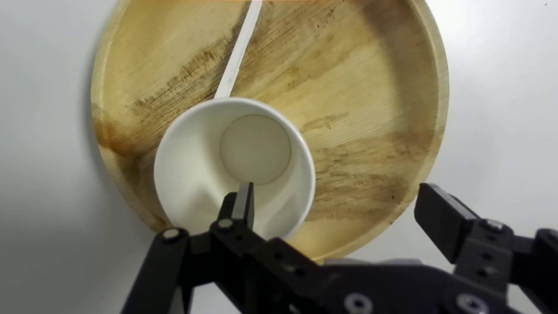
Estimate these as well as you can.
**Question:** Based on this photo, what's the distance between the white cup at (257, 150) and the spot at (207, 238)? Use a full sentence.
**Answer:** Between the white cup at (257, 150) and the spot at (207, 238), the distance is 5.4 inches.

**Question:** Distance of the white cup at (257, 150) from the lens? Use a full sentence.
**Answer:** The white cup at (257, 150) lies at roughly 9.8 inches from the camera.

**Question:** What's the camera depth reading for the spot at (207, 238)? Use a full sentence.
**Answer:** From where the picture was taken, the spot at (207, 238) is about 4.6 inches away.

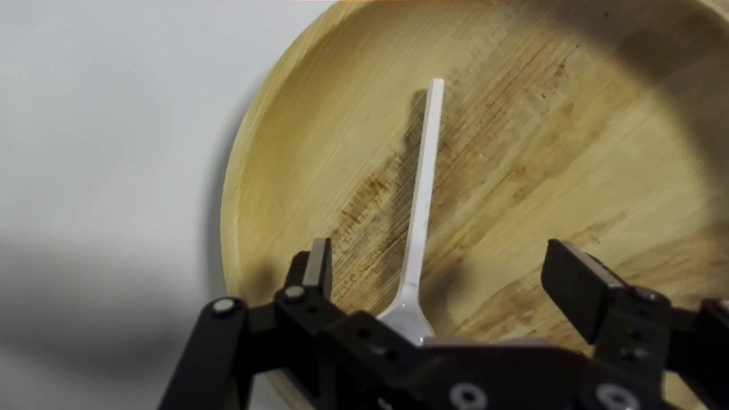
**Question:** Based on this photo, what's the distance between the spot at (251, 244) and the round wooden plate at (569, 188)? Use a full sentence.
**Answer:** Between the spot at (251, 244) and the round wooden plate at (569, 188), the distance is 6.2 inches.

**Question:** Distance of the spot at (251, 244) from the lens? Use a full sentence.
**Answer:** The spot at (251, 244) lies at roughly 8.2 inches from the camera.

**Question:** What's the camera depth reading for the spot at (532, 300)? Use a full sentence.
**Answer:** From where the picture was taken, the spot at (532, 300) is about 8.4 inches away.

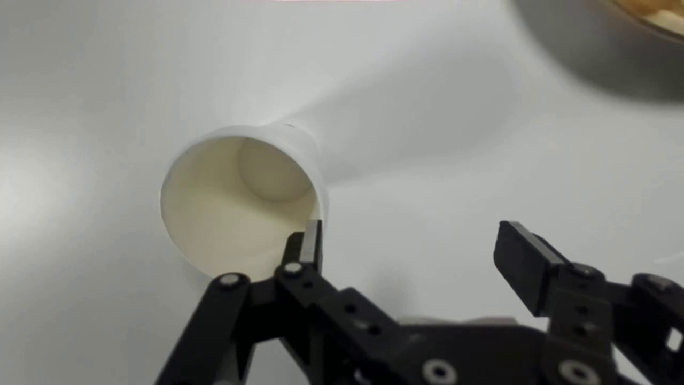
**Question:** Based on this photo, what's the distance between the white cup at (240, 198) and the spot at (640, 185)? Use a full sentence.
**Answer:** Between the white cup at (240, 198) and the spot at (640, 185), the distance is 11.3 inches.

**Question:** Distance of the spot at (441, 268) from the lens? Use a full sentence.
**Answer:** The spot at (441, 268) lies at roughly 12.3 inches from the camera.

**Question:** What's the camera depth reading for the white cup at (240, 198)? Use a full sentence.
**Answer:** From where the picture was taken, the white cup at (240, 198) is about 10.6 inches away.

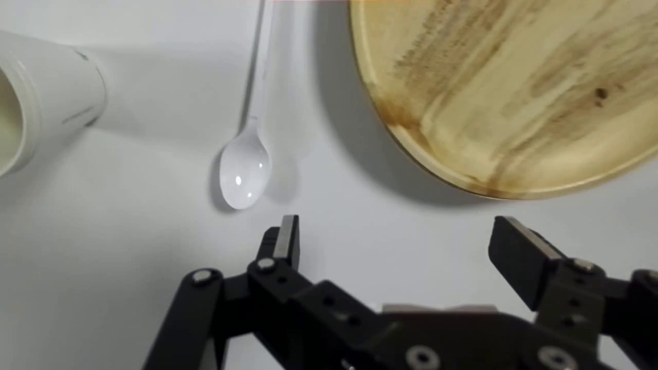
**Question:** Based on this photo, what's the distance between the white plastic spoon at (245, 166) and the whitish cup at (56, 98)? Use a full sentence.
**Answer:** Between the white plastic spoon at (245, 166) and the whitish cup at (56, 98), the distance is 5.1 inches.

**Question:** Distance of the whitish cup at (56, 98) from the lens? Use a full sentence.
**Answer:** The whitish cup at (56, 98) lies at roughly 8.0 inches from the camera.

**Question:** What's the camera depth reading for the white plastic spoon at (245, 166)? Use a full sentence.
**Answer:** From where the picture was taken, the white plastic spoon at (245, 166) is about 11.8 inches away.

